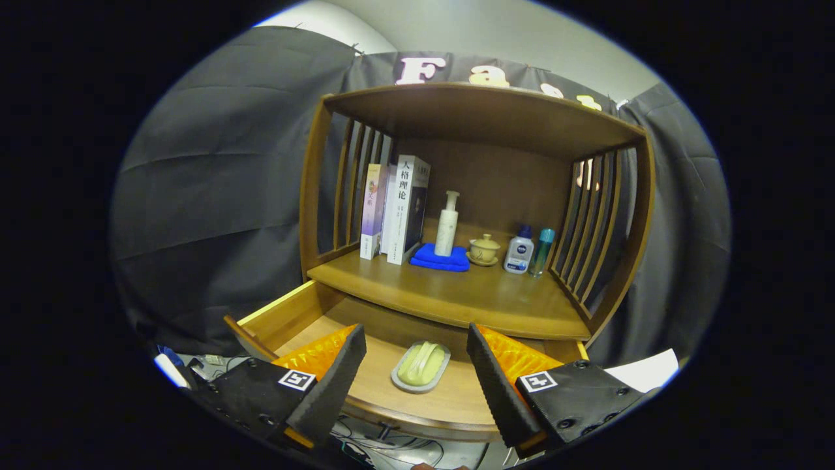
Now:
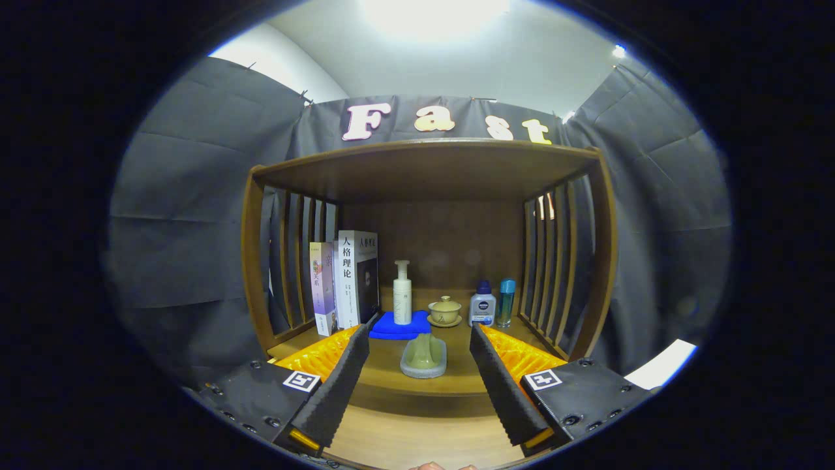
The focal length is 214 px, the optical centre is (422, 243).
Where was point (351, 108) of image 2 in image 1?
[404, 59]
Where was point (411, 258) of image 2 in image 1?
[461, 192]
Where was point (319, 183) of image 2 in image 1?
[381, 114]
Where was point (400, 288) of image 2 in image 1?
[446, 218]
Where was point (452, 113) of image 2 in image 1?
[507, 75]
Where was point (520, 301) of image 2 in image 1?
[553, 256]
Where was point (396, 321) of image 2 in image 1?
[437, 252]
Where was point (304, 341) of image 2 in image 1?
[345, 263]
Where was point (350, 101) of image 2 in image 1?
[403, 54]
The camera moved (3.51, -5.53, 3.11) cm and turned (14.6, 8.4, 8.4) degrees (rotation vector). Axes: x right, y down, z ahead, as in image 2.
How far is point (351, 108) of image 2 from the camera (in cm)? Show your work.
Match in image 1: (404, 59)
Lens distortion: too large to triangulate
Depth by eye ~ 107.1 cm
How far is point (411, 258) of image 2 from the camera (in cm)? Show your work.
Match in image 1: (461, 192)
Lens distortion: too large to triangulate
Depth by eye ~ 58.3 cm
